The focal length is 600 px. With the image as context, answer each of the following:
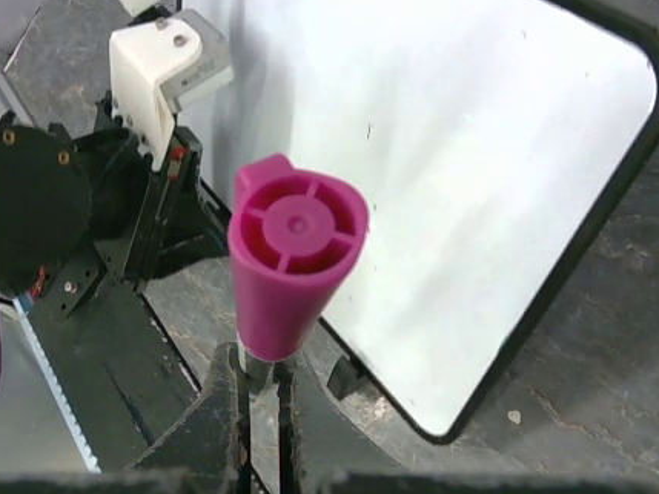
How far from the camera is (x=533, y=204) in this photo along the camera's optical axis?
22.2 centimetres

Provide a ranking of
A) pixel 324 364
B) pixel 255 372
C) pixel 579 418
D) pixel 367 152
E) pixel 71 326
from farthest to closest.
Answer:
pixel 71 326
pixel 324 364
pixel 579 418
pixel 367 152
pixel 255 372

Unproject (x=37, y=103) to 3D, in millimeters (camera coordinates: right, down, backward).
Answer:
(-306, -151, -614)

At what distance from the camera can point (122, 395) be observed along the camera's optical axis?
1.496ft

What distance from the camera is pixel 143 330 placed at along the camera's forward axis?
0.461 meters

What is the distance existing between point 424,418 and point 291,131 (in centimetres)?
16.6

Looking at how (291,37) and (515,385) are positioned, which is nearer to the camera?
(291,37)

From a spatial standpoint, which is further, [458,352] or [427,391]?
[427,391]

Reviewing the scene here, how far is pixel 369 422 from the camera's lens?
353 mm

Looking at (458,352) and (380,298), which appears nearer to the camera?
(458,352)

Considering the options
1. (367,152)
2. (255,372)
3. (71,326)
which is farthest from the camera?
(71,326)

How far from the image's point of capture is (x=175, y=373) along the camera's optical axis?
436 mm

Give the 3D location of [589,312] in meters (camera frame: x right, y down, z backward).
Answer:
(0.129, 0.033, -0.309)

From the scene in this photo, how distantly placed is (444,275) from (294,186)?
192 mm

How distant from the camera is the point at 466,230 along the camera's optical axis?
0.815 ft

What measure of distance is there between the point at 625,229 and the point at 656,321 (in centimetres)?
4.7

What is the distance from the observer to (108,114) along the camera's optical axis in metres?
0.340

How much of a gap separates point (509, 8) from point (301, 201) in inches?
6.19

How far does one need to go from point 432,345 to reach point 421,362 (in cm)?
1.6

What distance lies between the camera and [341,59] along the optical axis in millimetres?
270

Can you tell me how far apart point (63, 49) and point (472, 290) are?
53.2 cm

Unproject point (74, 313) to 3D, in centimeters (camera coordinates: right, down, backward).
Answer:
(-22.4, 5.8, -50.6)

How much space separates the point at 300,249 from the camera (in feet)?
0.256
